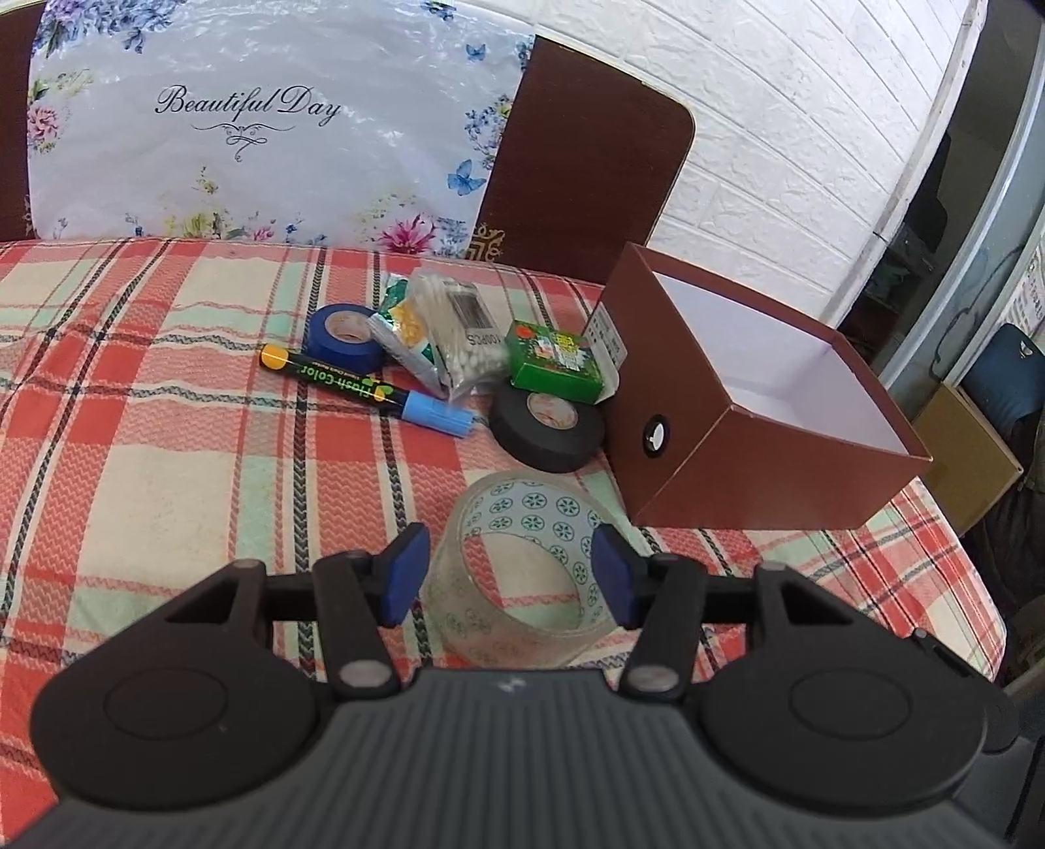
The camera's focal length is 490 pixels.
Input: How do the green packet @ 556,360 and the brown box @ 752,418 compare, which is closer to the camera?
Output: The brown box.
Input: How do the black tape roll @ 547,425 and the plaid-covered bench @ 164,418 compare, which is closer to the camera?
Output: The plaid-covered bench.
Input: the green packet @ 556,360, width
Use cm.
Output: Approx. 6.3 cm.
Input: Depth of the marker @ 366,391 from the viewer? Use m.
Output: Approx. 0.270 m.
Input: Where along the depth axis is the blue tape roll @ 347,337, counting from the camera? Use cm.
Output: Approx. 29.0 cm.
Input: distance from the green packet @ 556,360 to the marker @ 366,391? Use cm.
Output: Approx. 12.4 cm.
